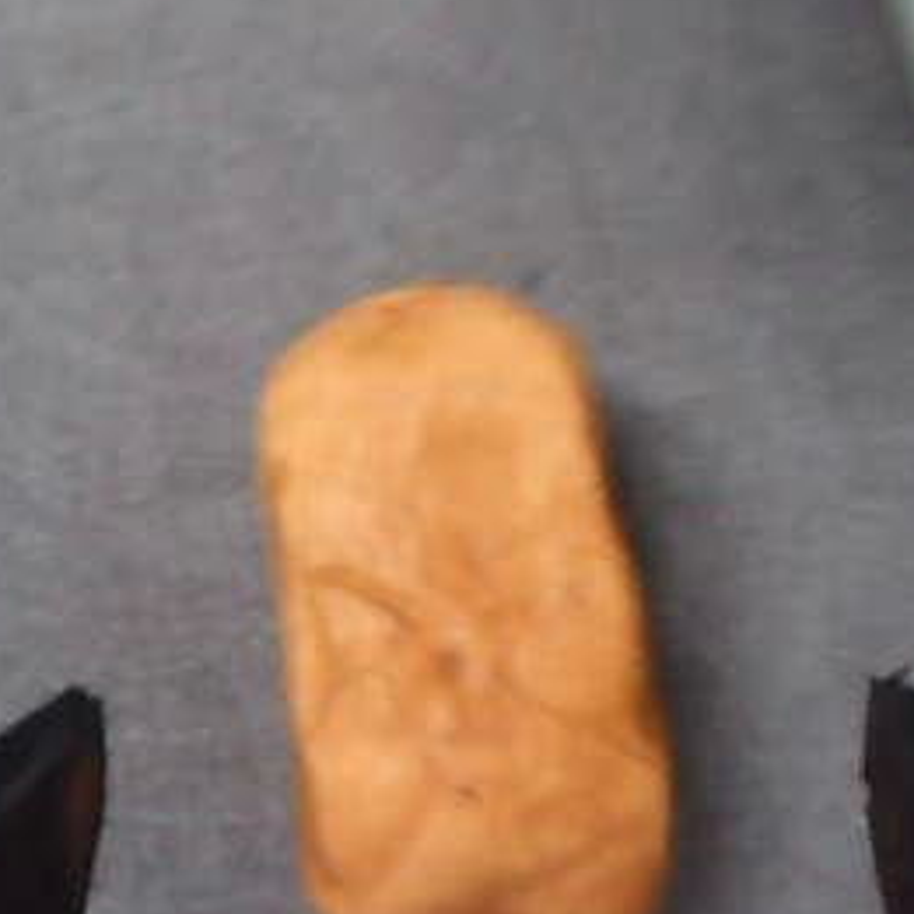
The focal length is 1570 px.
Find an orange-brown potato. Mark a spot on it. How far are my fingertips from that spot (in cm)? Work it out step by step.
Where the fingertips would meet: pixel (495, 737), depth ≈ 12.3 cm
Orange-brown potato: pixel (481, 758), depth ≈ 19.1 cm
Ahead = object depth − fingertip depth = 19.1 − 12.3 = 6.8 cm
Right of the fingertips ≈ -0.1 cm
Down from the fingertips ≈ 1.9 cm
Straight-line distance = √(ahead² + right² + down²) = √(6.8² + (-0.1)² + 1.9²) = 7.1 cm
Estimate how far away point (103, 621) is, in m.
0.232
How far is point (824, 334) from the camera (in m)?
0.256
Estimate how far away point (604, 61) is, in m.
0.268
